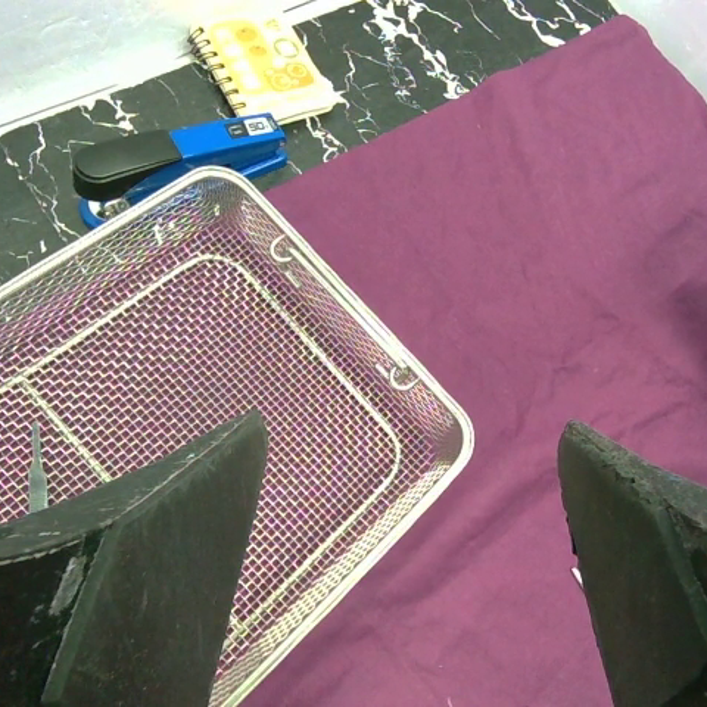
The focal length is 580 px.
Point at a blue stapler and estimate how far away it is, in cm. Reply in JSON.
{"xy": [117, 173], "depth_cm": 35.6}
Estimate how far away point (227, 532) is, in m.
0.12
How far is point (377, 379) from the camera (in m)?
0.40
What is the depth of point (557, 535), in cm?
42.5
